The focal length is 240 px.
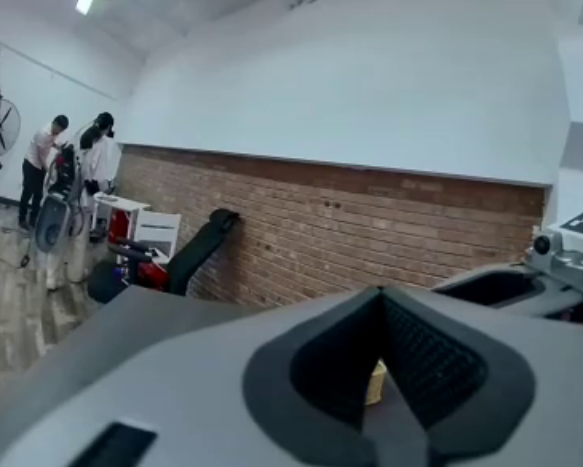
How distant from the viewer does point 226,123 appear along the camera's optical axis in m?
1.898

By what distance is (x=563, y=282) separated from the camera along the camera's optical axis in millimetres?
116

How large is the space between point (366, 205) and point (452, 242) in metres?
0.506

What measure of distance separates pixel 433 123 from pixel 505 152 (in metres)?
0.373

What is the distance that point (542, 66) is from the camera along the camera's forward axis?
536 millimetres

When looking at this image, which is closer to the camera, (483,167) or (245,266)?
(483,167)

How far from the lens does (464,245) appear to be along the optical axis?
0.979 metres

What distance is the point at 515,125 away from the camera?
0.678 m

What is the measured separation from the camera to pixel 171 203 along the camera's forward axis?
266.1 cm

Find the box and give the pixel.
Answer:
(376, 383)

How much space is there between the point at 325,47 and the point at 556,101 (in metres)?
1.465

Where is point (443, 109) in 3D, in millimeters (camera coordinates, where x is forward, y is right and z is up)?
(883, 702, 577)

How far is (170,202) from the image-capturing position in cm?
269.4

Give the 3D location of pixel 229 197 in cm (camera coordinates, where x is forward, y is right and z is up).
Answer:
(201.7, -50.7, 27.5)

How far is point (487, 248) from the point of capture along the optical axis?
35.69 inches

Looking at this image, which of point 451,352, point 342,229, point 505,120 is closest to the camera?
point 451,352

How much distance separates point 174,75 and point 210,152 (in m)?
1.565

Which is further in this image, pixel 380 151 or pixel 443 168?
pixel 380 151
